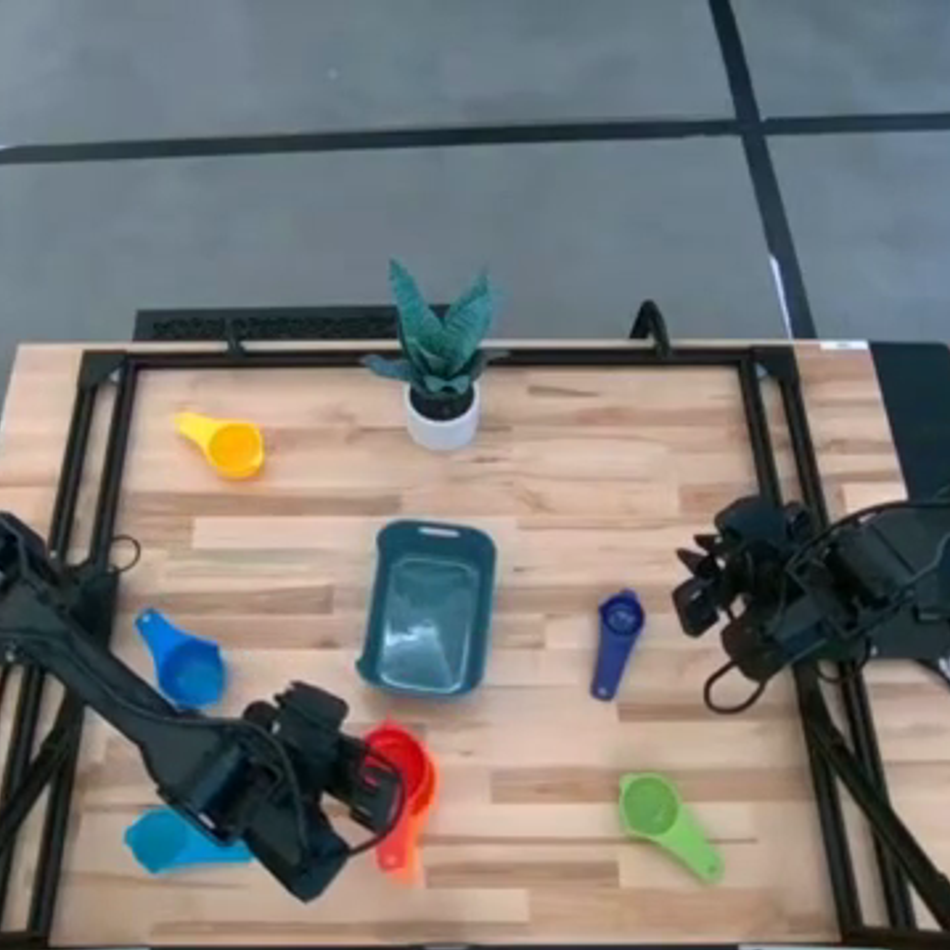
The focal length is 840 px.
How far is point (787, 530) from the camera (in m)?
0.859
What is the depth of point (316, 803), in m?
0.793
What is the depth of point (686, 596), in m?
0.814
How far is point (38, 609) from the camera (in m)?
0.625
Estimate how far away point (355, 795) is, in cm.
77.2
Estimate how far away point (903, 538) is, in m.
0.693
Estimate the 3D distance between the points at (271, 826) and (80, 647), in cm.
20.8
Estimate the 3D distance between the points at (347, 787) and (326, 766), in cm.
3.0
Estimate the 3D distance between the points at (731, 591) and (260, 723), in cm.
49.0
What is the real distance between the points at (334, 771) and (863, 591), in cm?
49.4
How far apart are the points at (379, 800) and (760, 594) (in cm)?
40.8
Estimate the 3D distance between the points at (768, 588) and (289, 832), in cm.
48.4
